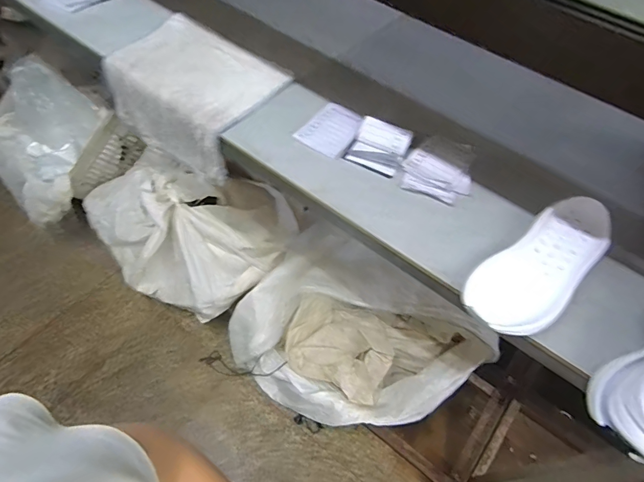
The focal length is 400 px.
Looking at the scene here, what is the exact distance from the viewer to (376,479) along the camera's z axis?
48.58 inches

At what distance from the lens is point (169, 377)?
1386mm

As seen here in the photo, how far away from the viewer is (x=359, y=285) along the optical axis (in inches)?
49.53

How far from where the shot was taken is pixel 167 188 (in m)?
1.294

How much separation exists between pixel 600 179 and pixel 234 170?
103.5 centimetres

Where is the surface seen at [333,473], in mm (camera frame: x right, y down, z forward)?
(36, 723, 1238)

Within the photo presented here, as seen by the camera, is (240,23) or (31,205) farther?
(31,205)

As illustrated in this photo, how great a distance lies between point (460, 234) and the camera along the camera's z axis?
0.597 metres

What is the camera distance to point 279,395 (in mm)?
1324

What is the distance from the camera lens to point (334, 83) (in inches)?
33.92

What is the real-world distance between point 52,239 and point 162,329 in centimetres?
61.1

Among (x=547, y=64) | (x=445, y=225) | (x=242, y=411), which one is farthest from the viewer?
(x=242, y=411)

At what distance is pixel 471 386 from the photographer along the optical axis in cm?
141.5

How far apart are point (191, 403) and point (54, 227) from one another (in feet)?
2.896

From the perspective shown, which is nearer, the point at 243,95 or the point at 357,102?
the point at 243,95

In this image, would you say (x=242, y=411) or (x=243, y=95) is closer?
(x=243, y=95)

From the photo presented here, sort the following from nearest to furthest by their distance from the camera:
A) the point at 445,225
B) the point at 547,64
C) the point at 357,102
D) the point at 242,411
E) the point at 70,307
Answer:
the point at 445,225 → the point at 357,102 → the point at 547,64 → the point at 242,411 → the point at 70,307

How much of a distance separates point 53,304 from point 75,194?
444mm

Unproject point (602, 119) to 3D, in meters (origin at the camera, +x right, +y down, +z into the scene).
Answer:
(0.637, -0.276, 0.904)

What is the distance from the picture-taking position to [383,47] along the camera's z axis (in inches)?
40.49

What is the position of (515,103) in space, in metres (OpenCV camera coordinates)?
(0.487, -0.345, 1.002)

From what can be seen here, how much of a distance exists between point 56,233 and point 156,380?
73.2 centimetres

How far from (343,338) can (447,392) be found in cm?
34.7
